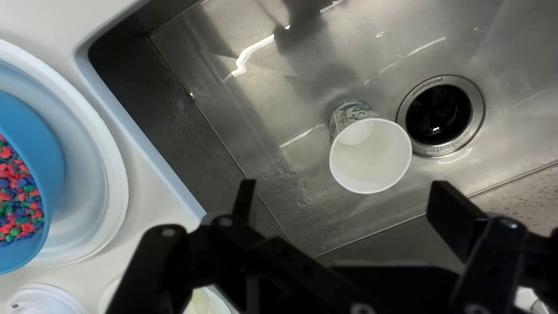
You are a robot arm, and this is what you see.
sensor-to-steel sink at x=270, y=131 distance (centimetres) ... 45
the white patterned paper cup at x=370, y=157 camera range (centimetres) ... 40
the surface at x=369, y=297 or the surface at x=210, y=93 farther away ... surface at x=210, y=93
